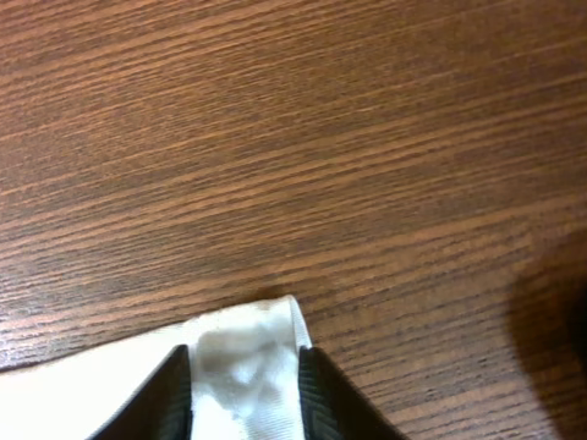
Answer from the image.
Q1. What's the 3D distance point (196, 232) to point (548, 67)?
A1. Roughly 4.4 inches.

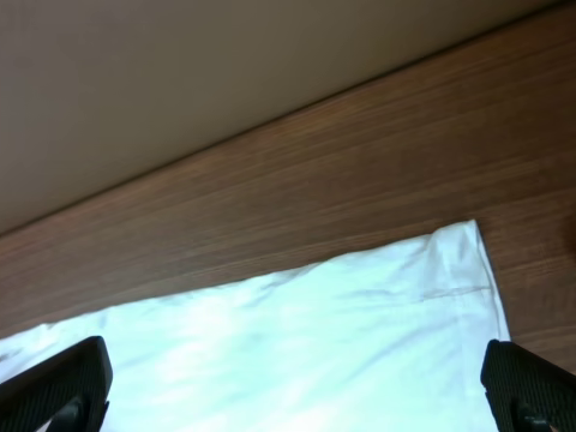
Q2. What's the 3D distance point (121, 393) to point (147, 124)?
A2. Roughly 9.0 inches.

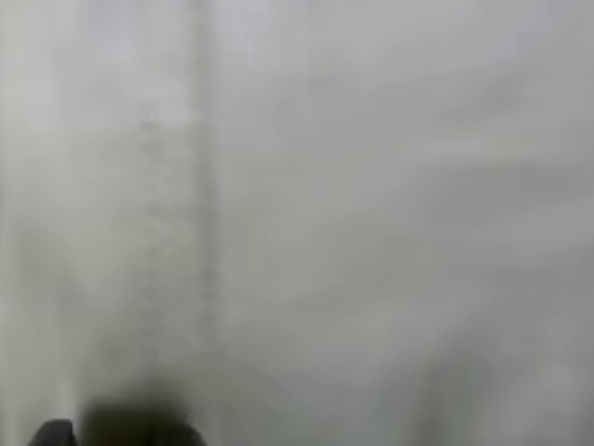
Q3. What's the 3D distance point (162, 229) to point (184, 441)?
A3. Roughly 1.3 inches.

